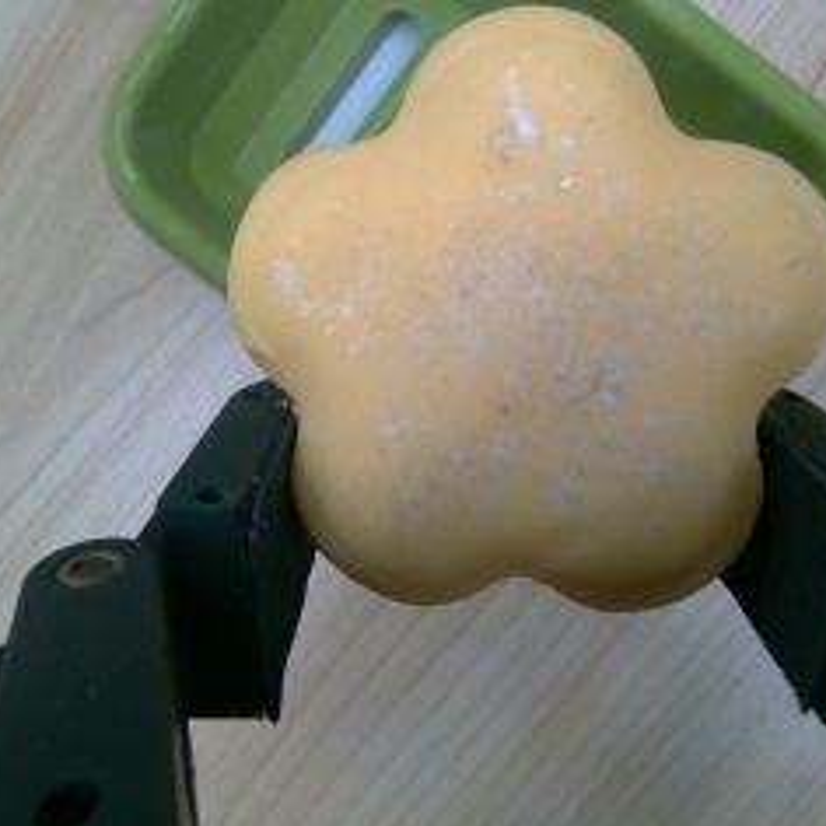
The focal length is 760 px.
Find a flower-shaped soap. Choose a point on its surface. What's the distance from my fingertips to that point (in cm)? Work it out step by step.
Where the fingertips would meet: at (502, 433), depth ~ 11.2 cm
Flower-shaped soap: at (533, 274), depth ~ 7.6 cm
Ahead = object depth - fingertip depth = 7.6 - 11.2 = -3.6 cm
Right of the fingertips ~ 0.0 cm
Down from the fingertips ~ -1.6 cm
Distance = sqrt(ahead**2 + right**2 + down**2) = sqrt((-3.6)**2 + 0.0**2 + (-1.6)**2) = 3.9 cm
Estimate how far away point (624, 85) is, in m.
0.077
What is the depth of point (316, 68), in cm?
15.9
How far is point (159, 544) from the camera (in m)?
0.073
